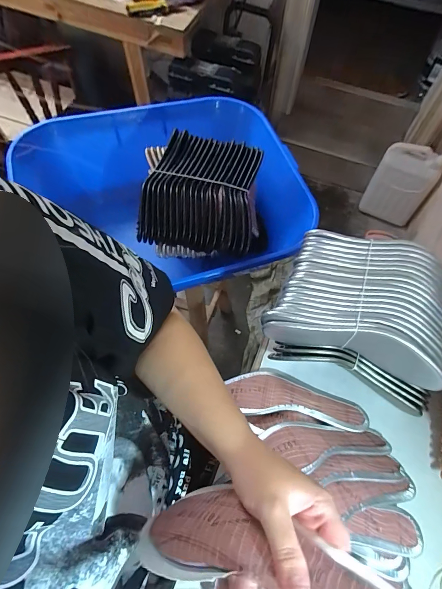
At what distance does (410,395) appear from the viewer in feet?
1.38

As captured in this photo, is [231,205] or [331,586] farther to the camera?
[231,205]

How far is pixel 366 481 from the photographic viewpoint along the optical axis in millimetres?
355

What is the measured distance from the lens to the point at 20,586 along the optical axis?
0.19m

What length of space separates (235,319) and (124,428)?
3.495 ft

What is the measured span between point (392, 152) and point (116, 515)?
5.514ft

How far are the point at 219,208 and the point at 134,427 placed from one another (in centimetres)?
41.9

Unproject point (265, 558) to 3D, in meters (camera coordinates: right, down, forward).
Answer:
(0.034, 0.201, 0.207)

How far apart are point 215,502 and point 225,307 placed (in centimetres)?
113.2

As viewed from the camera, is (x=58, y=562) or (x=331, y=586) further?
(x=58, y=562)

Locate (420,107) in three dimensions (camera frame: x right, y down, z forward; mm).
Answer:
(965, -864, 1613)

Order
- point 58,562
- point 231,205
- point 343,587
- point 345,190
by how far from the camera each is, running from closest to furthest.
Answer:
point 343,587
point 58,562
point 231,205
point 345,190

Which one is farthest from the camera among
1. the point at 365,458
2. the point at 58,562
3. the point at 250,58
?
the point at 250,58

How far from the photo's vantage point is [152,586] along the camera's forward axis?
0.39 metres

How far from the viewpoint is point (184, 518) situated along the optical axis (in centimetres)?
26.2

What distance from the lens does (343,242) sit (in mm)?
455

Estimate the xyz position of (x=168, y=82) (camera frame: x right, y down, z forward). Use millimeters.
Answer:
(-193, -775, 1323)

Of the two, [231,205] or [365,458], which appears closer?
[365,458]

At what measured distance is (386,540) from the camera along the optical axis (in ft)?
1.04

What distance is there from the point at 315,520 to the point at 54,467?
0.20 metres

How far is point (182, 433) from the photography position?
46.2 centimetres

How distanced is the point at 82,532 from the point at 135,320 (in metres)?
0.20

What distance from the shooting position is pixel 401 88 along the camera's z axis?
1.67m
